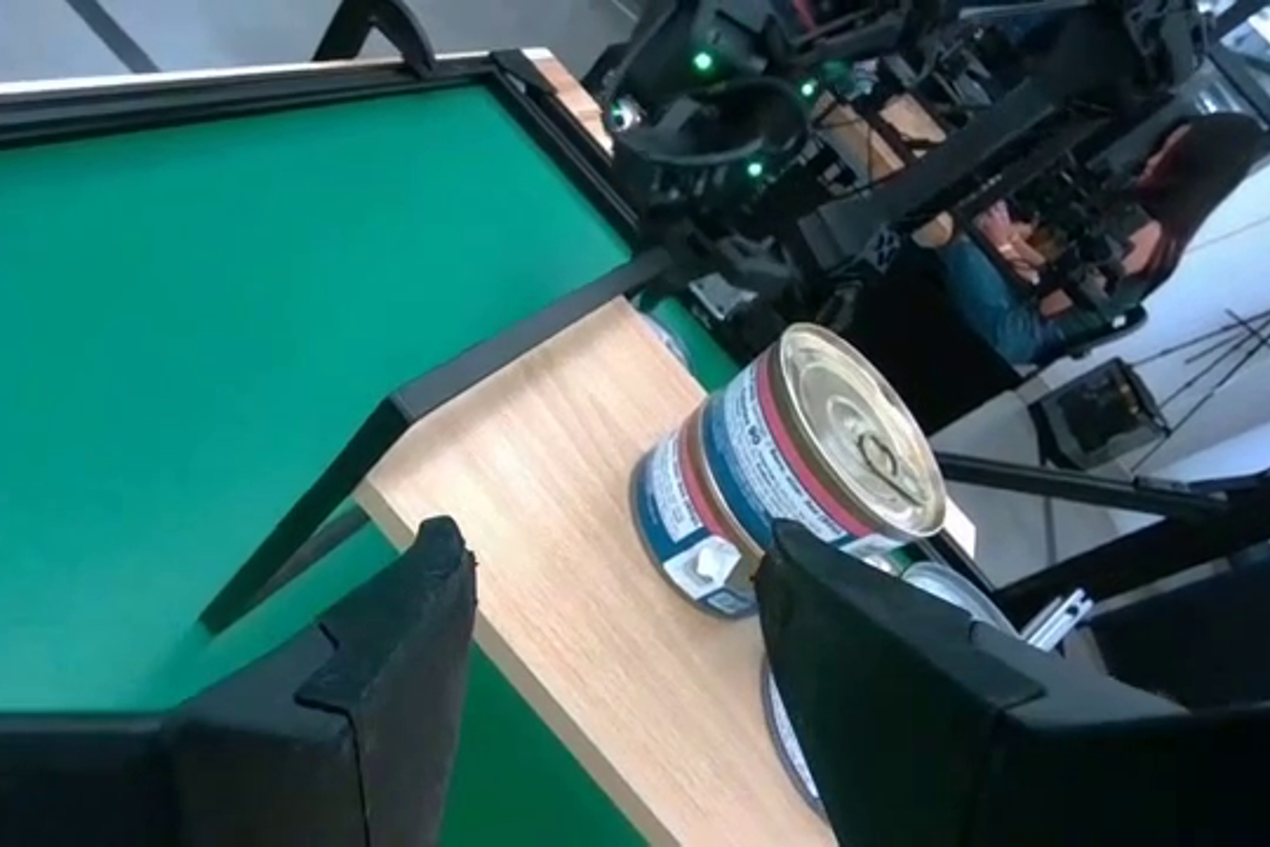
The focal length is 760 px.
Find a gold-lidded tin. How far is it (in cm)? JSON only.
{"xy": [805, 450], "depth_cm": 24.2}
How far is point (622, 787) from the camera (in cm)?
24.0
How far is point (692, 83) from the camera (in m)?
0.455
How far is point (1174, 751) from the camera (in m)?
0.043
